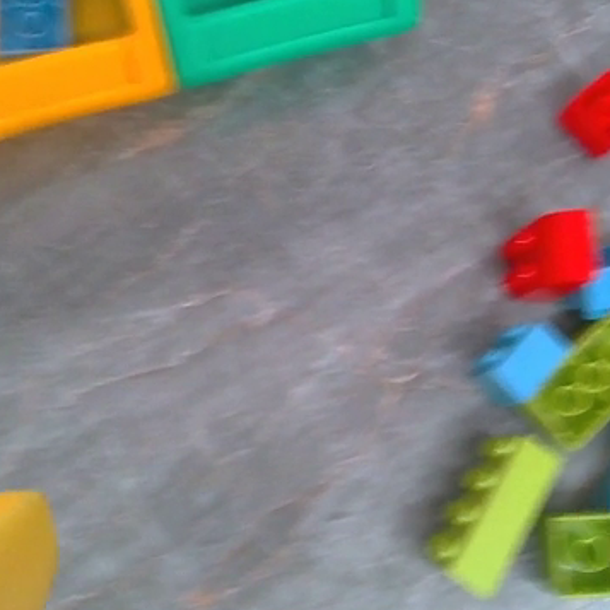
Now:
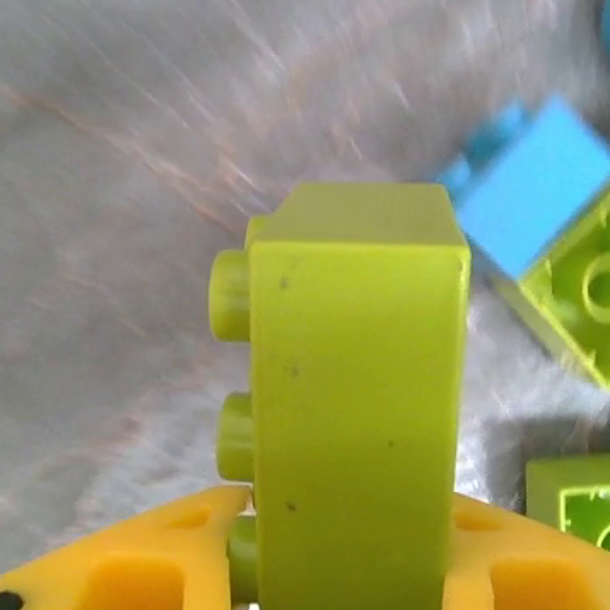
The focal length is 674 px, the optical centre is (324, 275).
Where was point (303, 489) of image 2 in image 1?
moved
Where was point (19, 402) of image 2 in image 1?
[267, 465]
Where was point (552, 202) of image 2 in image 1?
[540, 360]
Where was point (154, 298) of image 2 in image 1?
[339, 410]
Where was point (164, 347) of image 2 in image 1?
[344, 437]
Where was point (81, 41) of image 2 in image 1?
[306, 282]
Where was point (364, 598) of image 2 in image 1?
moved
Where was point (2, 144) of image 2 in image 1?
[266, 330]
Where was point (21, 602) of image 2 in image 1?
on the gripper
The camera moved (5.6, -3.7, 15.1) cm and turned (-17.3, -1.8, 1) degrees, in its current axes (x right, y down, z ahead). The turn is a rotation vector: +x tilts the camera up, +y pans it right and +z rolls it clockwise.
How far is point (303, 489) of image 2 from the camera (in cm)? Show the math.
In image 1: it moved, so can't triangulate
Depth by eye ≈ 5.8 cm
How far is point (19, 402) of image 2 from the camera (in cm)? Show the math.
In image 1: (267, 465)
Lens distortion: small
Corrected for the turn = (267, 465) rotated by (17.3, 1.8, -1) degrees = (292, 257)
Parallax in x = 292 − 19 = 273 px
Pixels from centre = 292 − 324 = -32 px
Depth = (focal length × move right − pixels from centre × move ahead) ÷ parallax = (674 × 5.6 − (-32) × 15.1) ÷ 273 = (3774.4 − (-483.2)) ÷ 273 = 4257.6 ÷ 273 = 15.6 cm
